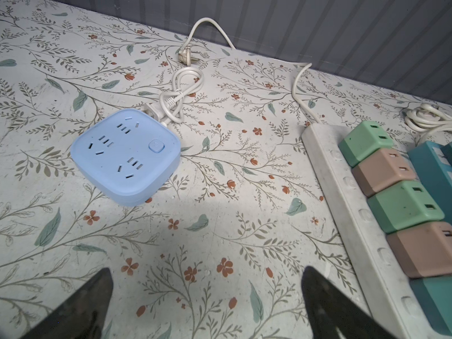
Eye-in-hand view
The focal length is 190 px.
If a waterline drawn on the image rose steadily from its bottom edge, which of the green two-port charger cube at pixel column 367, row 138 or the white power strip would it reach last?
The green two-port charger cube.

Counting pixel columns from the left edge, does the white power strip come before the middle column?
No.

